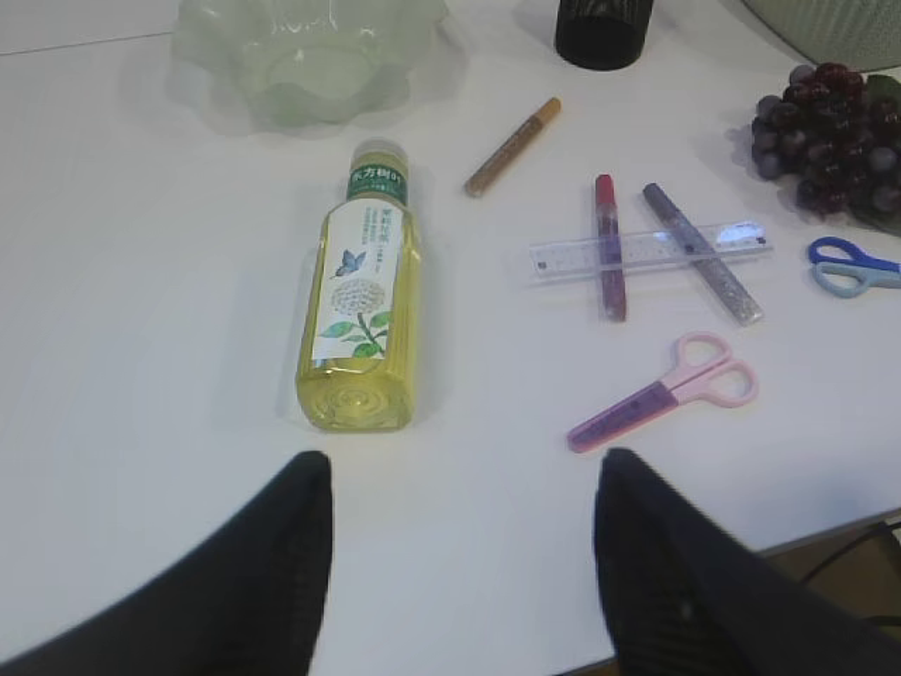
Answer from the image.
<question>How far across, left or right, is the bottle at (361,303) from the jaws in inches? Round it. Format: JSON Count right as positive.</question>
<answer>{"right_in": -2}</answer>
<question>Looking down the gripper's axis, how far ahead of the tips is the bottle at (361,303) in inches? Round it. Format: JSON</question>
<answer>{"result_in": 10}</answer>
